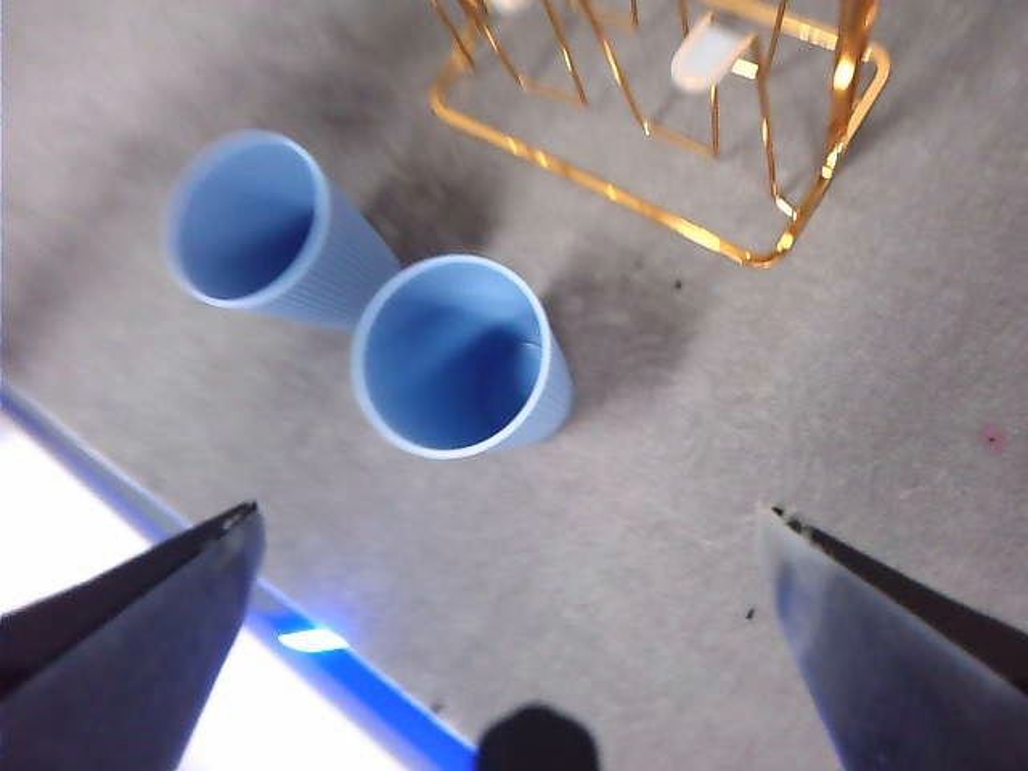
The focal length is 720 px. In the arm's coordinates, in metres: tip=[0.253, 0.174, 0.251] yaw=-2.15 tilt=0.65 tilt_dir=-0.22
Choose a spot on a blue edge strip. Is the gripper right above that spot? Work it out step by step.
Blue edge strip: pixel (423, 742)
Going straight down, the gripper lands at: (644, 544)
Error right in the picture ≈ -0.115 m
Error up in the picture ≈ -0.099 m
Picture right, in the arm's axes = (cos(yaw), sin(yaw)) = (cos(-2.15), sin(-2.15)) = (-0.547, -0.837)
Picture up, in the arm's axes = (-sin(yaw), cos(yaw)) = (0.837, -0.547)
Move = error right × picture right + error up × picture up = -0.115 × (-0.547, -0.837) + (-0.099) × (0.837, -0.547) = (-0.020, 0.150) m
Goal = tip + move = (0.253, 0.174) + (-0.020, 0.150) = (0.233, 0.324) m
Length of the move = √((-0.020)² + 0.150²) = 0.151 m
Lined up (within 0.02 m)? 0.151 ≥ 0.02, so no
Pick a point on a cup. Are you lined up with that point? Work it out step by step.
Cup: pixel (269, 240)
Going straight down, the gripper lands at: (644, 544)
Error right in the picture ≈ -0.191 m
Error up in the picture ≈ 0.157 m
Picture right, in the arm's axes = (cos(yaw), sin(yaw)) = (cos(-2.15), sin(-2.15)) = (-0.547, -0.837)
Picture up, in the arm's axes = (-sin(yaw), cos(yaw)) = (0.837, -0.547)
Move = error right × picture right + error up × picture up = -0.191 × (-0.547, -0.837) + 0.157 × (0.837, -0.547) = (0.236, 0.074) m
Goal = tip + move = (0.253, 0.174) + (0.236, 0.074) = (0.489, 0.248) m
Length of the move = √(0.236² + 0.074²) = 0.247 m
Lined up (within 0.02 m)? 0.247 ≥ 0.02, so no
